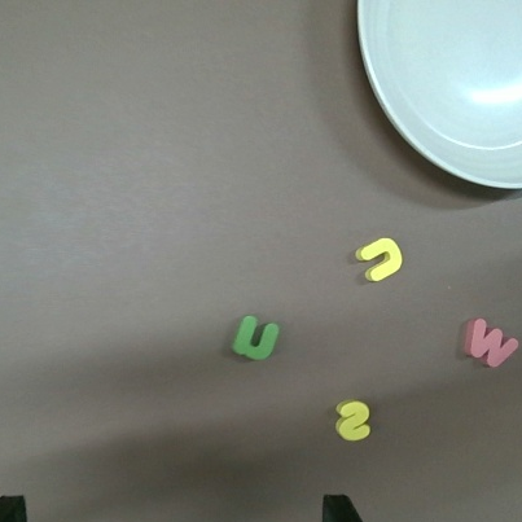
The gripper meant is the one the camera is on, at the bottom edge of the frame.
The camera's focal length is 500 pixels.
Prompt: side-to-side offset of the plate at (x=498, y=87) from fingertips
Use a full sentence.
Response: Lining my fingers up with the plate at (x=498, y=87) takes a sideways move of 194 mm right.

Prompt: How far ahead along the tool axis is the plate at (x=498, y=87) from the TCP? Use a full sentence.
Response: The forward distance from the fingertips along the tool axis to the plate at (x=498, y=87) is 169 mm.

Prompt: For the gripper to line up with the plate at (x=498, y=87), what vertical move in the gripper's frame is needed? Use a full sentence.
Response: In the eye-in-hand camera, the up/down gap between the gripper's aim and the plate at (x=498, y=87) is 194 mm up.

